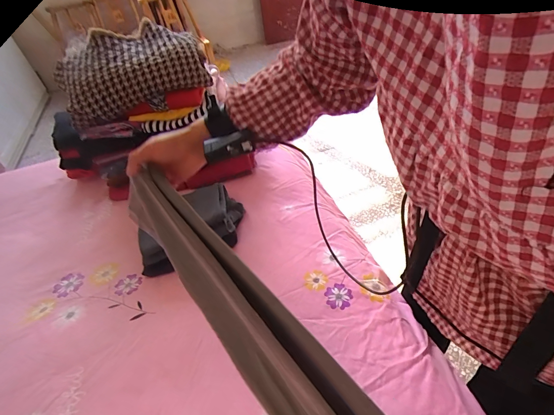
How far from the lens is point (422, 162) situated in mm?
257

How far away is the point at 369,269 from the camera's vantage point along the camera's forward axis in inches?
28.53

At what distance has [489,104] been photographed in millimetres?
137

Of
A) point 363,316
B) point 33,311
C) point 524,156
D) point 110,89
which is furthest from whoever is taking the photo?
point 110,89

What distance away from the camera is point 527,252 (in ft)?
0.646

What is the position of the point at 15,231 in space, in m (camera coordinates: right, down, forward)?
(-0.734, 0.069, 0.890)

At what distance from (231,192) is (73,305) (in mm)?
465

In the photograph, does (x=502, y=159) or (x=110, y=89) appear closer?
(x=502, y=159)

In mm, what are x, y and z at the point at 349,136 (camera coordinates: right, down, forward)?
(440, -431, 1920)

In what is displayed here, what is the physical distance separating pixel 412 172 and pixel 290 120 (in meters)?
0.224

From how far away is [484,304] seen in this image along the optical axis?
0.354 metres

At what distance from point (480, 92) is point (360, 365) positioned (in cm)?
55.2

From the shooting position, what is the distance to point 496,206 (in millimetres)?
181

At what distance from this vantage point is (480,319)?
0.367 metres

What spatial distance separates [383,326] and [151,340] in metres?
0.464

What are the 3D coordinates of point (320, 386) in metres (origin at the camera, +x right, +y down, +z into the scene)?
(0.050, 0.206, 0.364)

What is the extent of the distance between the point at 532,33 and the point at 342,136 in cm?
188.0

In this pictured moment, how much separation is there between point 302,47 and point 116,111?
0.662m

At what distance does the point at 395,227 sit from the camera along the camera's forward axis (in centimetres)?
146.7

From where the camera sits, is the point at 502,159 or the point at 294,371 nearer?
the point at 502,159

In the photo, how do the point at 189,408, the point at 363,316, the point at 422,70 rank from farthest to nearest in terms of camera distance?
the point at 363,316 > the point at 189,408 > the point at 422,70

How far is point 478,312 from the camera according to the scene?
360 mm
